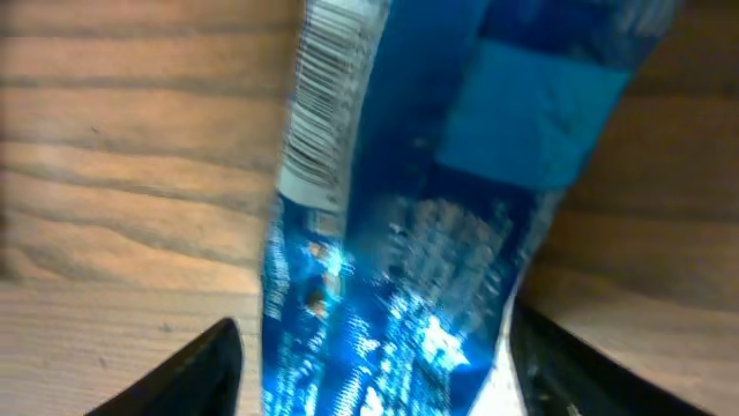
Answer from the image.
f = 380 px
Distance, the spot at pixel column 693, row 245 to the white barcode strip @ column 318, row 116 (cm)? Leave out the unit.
8.6
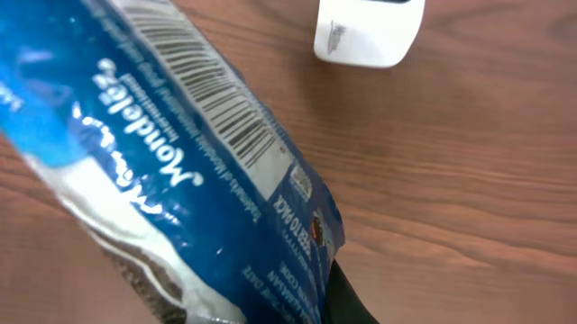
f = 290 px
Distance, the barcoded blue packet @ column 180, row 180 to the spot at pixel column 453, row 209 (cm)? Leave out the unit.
27.4
